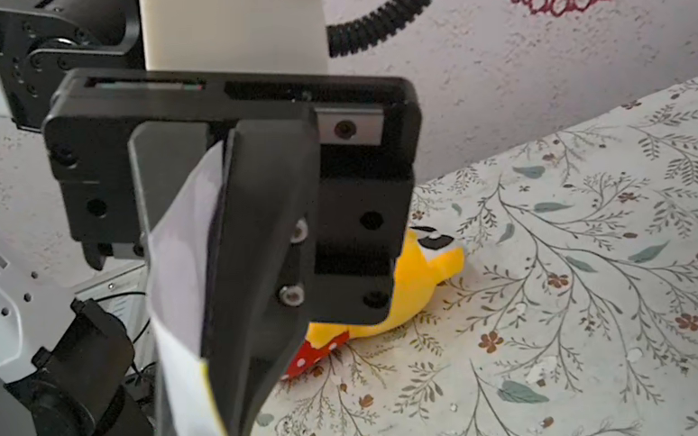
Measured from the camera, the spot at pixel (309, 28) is 15.2 cm away.
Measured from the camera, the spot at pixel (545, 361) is 47.5 cm away.
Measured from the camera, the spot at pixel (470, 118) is 75.2 cm away.
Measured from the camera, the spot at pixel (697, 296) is 48.0 cm away.
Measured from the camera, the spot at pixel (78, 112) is 14.0 cm away.
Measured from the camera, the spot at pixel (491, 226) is 60.7 cm away.
